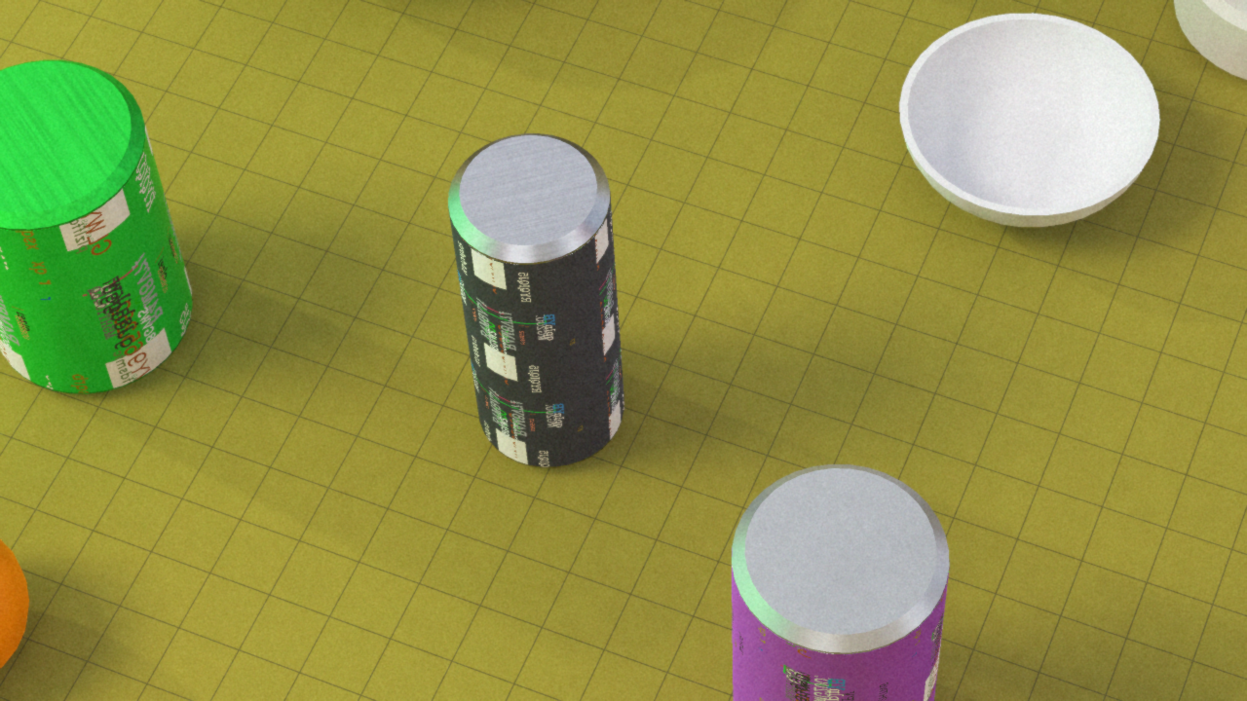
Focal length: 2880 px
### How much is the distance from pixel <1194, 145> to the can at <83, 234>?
424 mm or so.

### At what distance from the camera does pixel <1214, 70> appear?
It's about 1124 mm away.

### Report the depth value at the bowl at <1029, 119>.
The bowl at <1029, 119> sits about 1109 mm away.

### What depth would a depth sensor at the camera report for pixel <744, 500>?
About 1023 mm from the camera.

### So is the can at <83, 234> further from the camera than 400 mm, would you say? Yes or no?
Yes

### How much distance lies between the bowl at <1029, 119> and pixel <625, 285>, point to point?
I'd say 172 mm.

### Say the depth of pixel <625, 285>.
About 1077 mm from the camera.

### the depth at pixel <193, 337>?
1071 mm or so.

